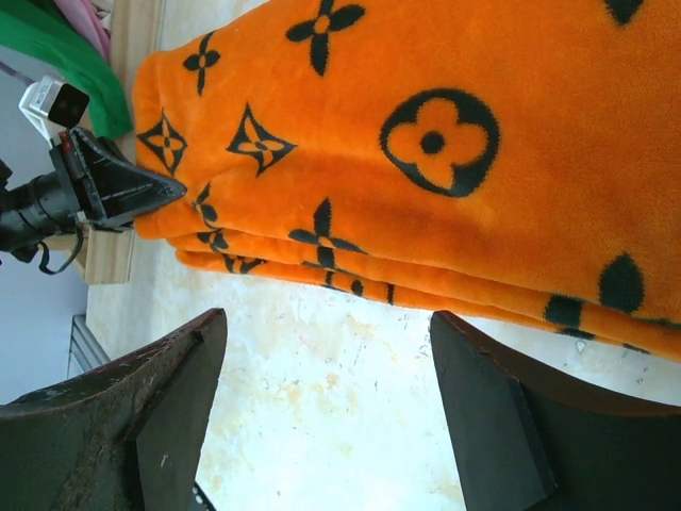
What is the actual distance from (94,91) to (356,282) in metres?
0.43

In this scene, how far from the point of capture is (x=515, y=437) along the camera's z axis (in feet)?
0.26

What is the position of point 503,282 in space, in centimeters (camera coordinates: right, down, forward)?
(7.5, 1.1, 19.1)

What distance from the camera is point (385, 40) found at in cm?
20.7

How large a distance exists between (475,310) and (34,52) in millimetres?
532

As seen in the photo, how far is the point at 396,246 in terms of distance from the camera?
0.724 feet

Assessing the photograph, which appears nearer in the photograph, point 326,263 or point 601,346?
point 601,346

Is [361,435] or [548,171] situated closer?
[548,171]

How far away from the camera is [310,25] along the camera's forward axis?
0.24 metres

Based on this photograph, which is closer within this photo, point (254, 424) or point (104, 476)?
point (104, 476)

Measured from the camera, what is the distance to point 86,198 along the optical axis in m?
0.40

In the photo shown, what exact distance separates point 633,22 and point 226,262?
0.33 meters

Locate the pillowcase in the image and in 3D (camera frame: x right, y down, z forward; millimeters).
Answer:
(426, 128), at (41, -62, 198)

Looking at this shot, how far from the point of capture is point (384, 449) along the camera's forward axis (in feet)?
0.89

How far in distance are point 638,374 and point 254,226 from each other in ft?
0.79

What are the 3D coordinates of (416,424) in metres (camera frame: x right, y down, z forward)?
(0.047, 0.101, 0.254)

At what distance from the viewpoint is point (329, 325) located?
12.04 inches

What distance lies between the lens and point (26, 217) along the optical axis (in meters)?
0.40
